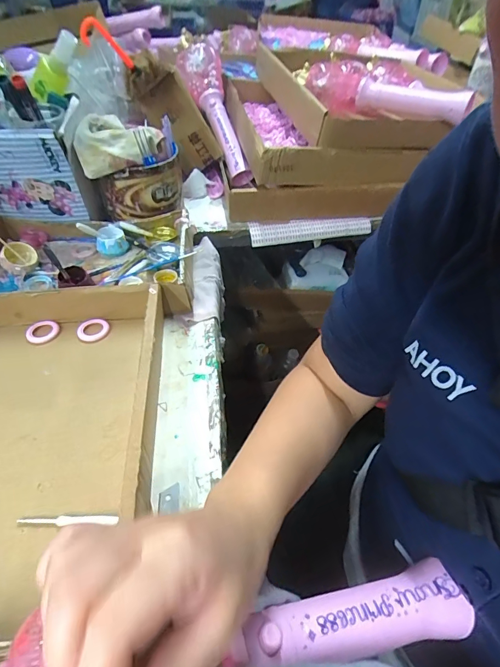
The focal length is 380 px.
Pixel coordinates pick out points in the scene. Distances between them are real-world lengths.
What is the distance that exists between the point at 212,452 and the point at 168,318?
7.79 inches

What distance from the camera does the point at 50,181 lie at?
0.517 meters

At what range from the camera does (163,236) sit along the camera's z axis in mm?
600

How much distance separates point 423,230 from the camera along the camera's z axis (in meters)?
0.224

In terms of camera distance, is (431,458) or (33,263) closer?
(431,458)

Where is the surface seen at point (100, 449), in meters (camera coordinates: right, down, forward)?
(-0.143, 0.111, 0.359)

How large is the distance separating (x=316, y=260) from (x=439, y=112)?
0.373 m

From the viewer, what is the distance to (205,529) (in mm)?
176

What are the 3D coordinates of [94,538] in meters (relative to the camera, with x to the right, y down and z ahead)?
(-0.070, 0.093, 0.170)

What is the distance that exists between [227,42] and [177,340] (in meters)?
1.282

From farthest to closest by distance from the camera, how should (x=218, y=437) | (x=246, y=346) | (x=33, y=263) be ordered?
1. (x=246, y=346)
2. (x=33, y=263)
3. (x=218, y=437)

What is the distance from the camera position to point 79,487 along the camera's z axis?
13.02 inches

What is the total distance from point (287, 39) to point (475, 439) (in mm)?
1358

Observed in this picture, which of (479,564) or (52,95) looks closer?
(479,564)

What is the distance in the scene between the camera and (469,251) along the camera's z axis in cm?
20.0

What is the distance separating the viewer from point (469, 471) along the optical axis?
0.222 m

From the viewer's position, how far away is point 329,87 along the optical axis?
66.7cm

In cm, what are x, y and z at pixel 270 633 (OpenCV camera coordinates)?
(1.1, 16.3, 20.5)

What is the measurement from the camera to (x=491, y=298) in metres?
0.194

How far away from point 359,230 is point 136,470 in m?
0.562

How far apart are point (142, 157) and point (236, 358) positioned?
1.778ft

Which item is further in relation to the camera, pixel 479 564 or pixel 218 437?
pixel 218 437

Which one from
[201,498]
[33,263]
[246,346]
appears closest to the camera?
[201,498]
